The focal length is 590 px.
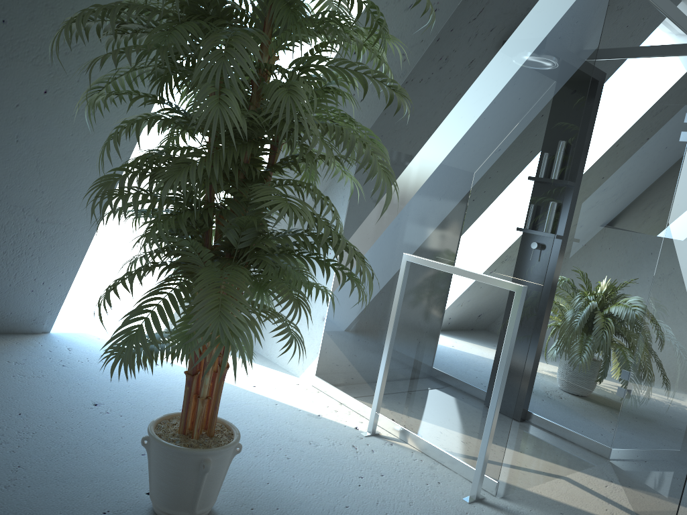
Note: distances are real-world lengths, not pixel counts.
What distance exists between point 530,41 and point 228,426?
74.6 inches

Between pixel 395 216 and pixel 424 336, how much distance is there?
2.00ft

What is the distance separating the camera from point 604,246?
10.3 ft

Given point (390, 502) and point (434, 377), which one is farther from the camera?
point (434, 377)

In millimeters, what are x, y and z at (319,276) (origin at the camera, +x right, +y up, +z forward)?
(-137, -107, 3329)

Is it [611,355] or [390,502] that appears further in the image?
[611,355]

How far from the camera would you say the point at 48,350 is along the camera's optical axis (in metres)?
3.05

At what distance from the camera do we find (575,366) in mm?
3219

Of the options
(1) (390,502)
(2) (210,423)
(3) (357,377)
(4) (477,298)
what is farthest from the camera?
(3) (357,377)

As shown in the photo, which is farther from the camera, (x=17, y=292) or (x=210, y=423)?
(x=17, y=292)

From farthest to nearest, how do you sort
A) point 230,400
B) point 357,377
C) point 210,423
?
point 357,377 > point 230,400 > point 210,423

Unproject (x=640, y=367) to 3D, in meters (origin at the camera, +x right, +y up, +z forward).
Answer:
(1.42, -0.53, 2.85)

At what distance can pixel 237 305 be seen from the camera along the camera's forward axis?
1395mm

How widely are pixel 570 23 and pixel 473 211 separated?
82 cm

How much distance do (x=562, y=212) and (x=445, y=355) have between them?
3.97 ft

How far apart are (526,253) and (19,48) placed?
202 centimetres

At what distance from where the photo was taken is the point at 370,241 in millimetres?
3039

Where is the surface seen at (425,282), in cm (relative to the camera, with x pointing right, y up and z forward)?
(38, -12, 274)

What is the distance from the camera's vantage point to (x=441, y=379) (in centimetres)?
263

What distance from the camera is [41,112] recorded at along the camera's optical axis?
90.9 inches

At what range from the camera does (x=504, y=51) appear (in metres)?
2.52

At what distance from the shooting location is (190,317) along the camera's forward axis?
1643 millimetres

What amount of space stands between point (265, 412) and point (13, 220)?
4.66ft
